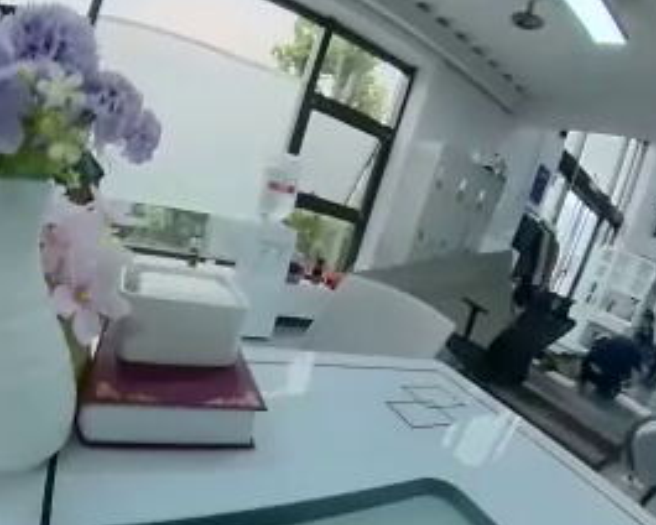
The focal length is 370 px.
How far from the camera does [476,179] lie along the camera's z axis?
329.9 centimetres

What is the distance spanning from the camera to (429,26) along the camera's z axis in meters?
3.101

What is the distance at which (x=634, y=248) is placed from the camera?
4.659m

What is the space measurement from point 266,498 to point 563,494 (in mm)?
394

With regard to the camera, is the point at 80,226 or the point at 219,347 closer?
the point at 80,226

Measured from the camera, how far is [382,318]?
107.7cm

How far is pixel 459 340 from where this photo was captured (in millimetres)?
2726

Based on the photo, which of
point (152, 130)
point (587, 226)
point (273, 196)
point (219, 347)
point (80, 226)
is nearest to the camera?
point (152, 130)

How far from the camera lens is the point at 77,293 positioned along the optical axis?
26.7 cm

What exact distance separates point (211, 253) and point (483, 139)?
292.9cm

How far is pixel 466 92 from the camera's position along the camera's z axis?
11.764 feet

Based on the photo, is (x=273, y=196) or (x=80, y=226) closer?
(x=80, y=226)

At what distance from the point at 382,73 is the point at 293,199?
5.501ft

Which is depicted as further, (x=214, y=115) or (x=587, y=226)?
(x=587, y=226)

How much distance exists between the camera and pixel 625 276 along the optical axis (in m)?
4.370

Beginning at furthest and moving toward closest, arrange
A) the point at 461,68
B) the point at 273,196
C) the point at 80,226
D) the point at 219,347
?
1. the point at 461,68
2. the point at 273,196
3. the point at 219,347
4. the point at 80,226

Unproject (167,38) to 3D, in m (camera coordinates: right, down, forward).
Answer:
(-1.150, -1.699, 2.599)

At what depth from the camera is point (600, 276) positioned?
4.648 meters

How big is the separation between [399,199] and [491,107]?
1521mm

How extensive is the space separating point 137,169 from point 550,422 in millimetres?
3513

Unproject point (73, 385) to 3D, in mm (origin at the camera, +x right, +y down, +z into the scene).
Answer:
(-198, 84, 246)

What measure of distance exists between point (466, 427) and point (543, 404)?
2573 mm

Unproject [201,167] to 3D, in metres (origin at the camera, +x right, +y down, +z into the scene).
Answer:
(-0.981, -0.776, 2.955)
